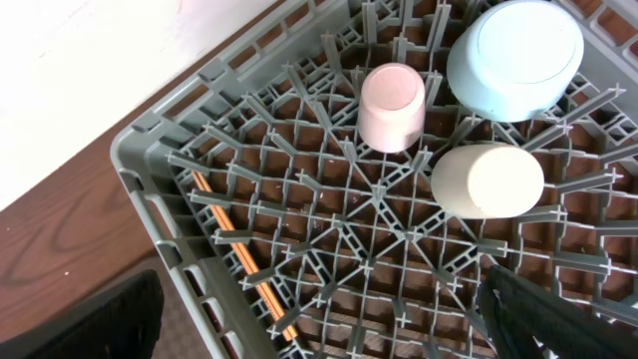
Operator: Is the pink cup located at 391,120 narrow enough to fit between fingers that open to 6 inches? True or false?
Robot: True.
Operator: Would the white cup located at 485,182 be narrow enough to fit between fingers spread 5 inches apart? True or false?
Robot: True.
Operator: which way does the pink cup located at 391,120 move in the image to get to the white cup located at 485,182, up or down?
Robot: down
